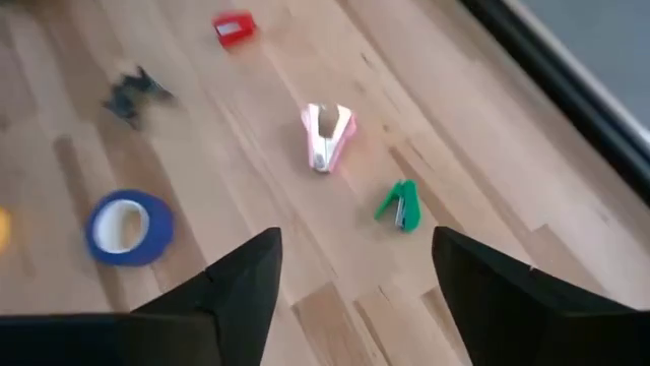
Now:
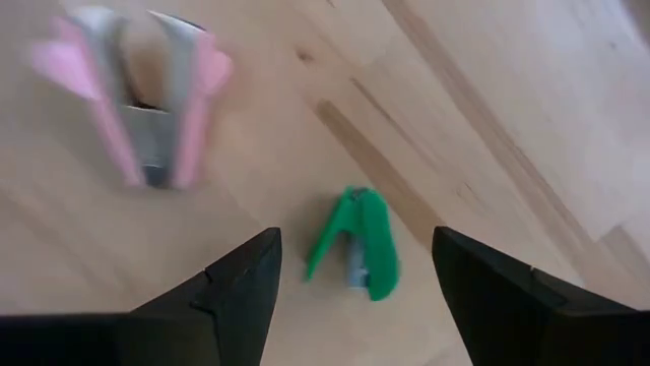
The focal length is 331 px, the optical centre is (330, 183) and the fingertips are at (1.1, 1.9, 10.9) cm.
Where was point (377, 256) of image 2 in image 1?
[409, 208]
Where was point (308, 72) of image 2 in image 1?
[386, 134]
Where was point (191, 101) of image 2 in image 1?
[342, 137]
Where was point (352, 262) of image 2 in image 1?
[397, 211]
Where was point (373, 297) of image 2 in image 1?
[406, 229]
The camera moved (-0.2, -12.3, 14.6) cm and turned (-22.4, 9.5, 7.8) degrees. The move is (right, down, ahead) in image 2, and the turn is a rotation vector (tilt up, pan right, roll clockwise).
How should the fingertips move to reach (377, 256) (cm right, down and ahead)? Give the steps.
Same point in image 1: (409, 208)
Lens distortion: small
Without the rotation = (409, 208) rotated by (22.4, -9.5, -7.8) degrees = (348, 68)
Shift in y = 68 - 256 = -188 px
Pixels from centre = 68 - 183 = -115 px
Depth = (focal length × move down - pixels from centre × move ahead) / shift = (331 × (-12.3) - (-115) × 14.6) / (-188) = (-4071.3 - (-1679)) / (-188) = -2392.3 / (-188) = 12.7 cm
Right of the camera = (x - centre x) × depth / focal length = (377 - 330) × 12.7 / 331 = 1.8 cm
Down from the camera = (y - centre y) × depth / focal length = (256 - 183) × 12.7 / 331 = 2.8 cm
From the fingertips = (right, down, depth) - fingertips = (1.8, 2.8, 12.7) - (1.1, 1.9, 10.9) = (0.7, 0.9, 1.8) cm
Would closing now pinch that exact spot? maybe
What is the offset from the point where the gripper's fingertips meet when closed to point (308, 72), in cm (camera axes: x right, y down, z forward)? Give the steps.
Same point in image 1: (386, 134)
Lens distortion: small
Without the rotation = (386, 134) rotated by (22.4, -9.5, -7.8) degrees = (316, -17)
Shift in y = -17 - 72 = -89 px
Pixels from centre = -17 - 183 = -200 px
Depth = (focal length × move down - pixels from centre × move ahead) / shift = (331 × (-12.3) - (-200) × 14.6) / (-89) = (-4071.3 - (-2920)) / (-89) = -1151.3 / (-89) = 12.9 cm
Right of the camera = (x - centre x) × depth / focal length = (308 - 330) × 12.9 / 331 = -0.9 cm
Down from the camera = (y - centre y) × depth / focal length = (72 - 183) × 12.9 / 331 = -4.3 cm
From the fingertips = (right, down, depth) - fingertips = (-0.9, -4.3, 12.9) - (1.1, 1.9, 10.9) = (-2.0, -6.2, 2.0) cm
Would closing now pinch that exact spot? no
